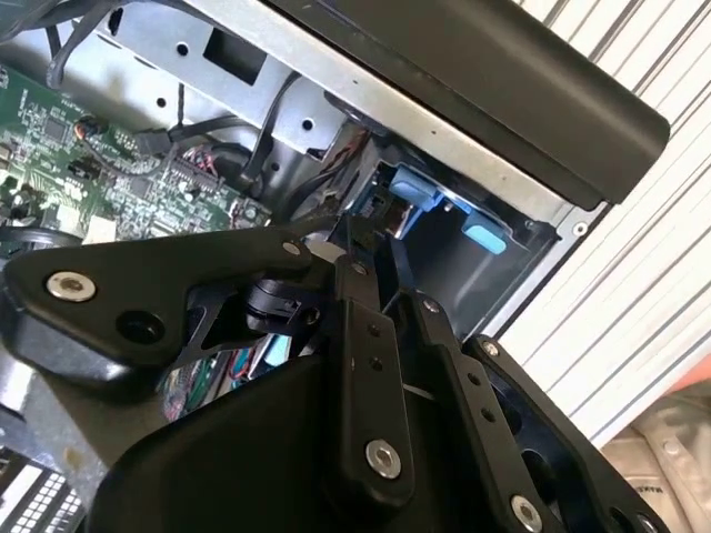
depth of pixel x=169, y=355
Report lengths in mm. Answer: 67
distance camera pixel x=547, y=305
Report lengths in mm. Answer: 358
In the actual world, pixel x=281, y=58 is how far from pixel x=300, y=36 (mm)? Answer: 8
Camera-to-pixel x=281, y=58 range (mm)? Answer: 126
distance from camera to pixel x=296, y=340 (mm)? Answer: 110
